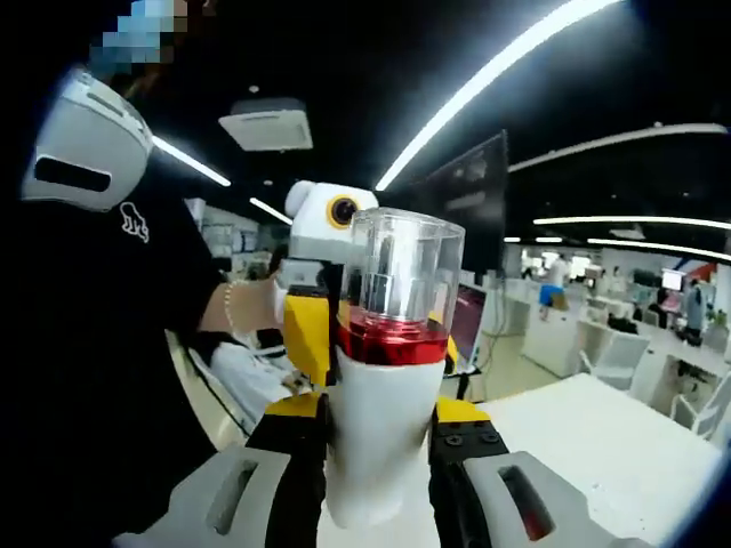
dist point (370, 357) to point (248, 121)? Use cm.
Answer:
Best guess: 284.3 cm.
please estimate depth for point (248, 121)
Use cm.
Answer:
The camera is 184.2 cm from point (248, 121).
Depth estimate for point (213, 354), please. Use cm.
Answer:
58.2 cm from the camera.
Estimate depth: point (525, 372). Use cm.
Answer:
About 232.8 cm from the camera.
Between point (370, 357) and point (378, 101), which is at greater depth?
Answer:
point (378, 101)
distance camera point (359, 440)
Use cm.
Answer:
It's 7.7 cm away.
